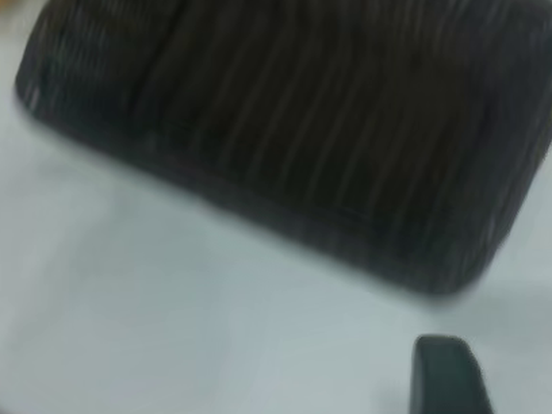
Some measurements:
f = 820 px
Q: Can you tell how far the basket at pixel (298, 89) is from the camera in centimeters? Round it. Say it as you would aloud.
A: fifty-seven centimetres
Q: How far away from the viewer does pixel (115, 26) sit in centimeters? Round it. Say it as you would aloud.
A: fifty-five centimetres
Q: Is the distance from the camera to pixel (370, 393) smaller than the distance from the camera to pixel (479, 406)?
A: no
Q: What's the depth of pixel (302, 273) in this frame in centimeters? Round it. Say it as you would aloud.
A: fifty-five centimetres
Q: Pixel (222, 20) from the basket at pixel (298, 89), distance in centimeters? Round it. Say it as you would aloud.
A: eight centimetres
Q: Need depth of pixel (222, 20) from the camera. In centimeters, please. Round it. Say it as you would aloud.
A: fifty-eight centimetres
